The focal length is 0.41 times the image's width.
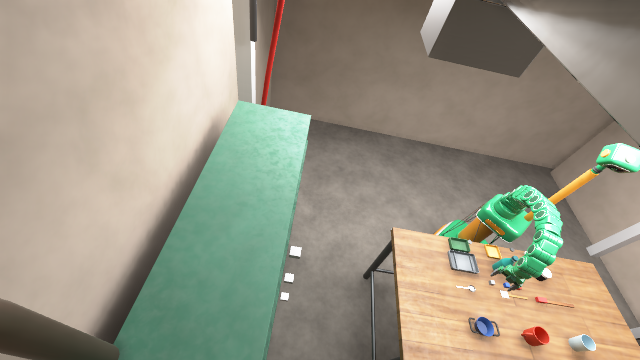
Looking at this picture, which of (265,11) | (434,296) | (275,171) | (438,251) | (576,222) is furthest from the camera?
(576,222)

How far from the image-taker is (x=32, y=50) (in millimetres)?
551

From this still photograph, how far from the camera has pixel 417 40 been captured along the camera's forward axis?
2873mm

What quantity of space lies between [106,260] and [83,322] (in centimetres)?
18.6

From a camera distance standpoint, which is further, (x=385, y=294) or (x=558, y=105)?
(x=558, y=105)

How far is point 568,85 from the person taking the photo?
3.069 m

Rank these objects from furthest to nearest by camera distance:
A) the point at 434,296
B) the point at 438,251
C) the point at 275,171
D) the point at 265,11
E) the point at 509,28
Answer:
the point at 265,11 → the point at 438,251 → the point at 434,296 → the point at 275,171 → the point at 509,28

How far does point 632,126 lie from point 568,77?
3921mm

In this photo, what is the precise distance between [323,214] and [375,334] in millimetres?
1159

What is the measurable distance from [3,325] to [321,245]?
2271mm

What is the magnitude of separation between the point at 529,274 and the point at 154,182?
1.777 m

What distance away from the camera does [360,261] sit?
2.579 meters

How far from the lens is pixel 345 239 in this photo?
2.698m

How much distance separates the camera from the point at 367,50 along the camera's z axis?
3003 mm

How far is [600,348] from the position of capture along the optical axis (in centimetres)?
162.5

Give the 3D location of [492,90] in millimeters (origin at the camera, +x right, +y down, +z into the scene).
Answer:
(2007, -1041, 3203)

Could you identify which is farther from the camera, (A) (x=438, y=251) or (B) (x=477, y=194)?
(B) (x=477, y=194)

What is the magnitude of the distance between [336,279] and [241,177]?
1.545m

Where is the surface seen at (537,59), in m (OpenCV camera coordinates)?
(2.286, -1.266, 2.894)

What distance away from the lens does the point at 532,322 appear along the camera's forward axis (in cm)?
165.4

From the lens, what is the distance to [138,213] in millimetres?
1032

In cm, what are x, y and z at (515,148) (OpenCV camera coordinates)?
(270.2, -43.5, 380.6)

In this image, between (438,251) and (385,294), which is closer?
(438,251)
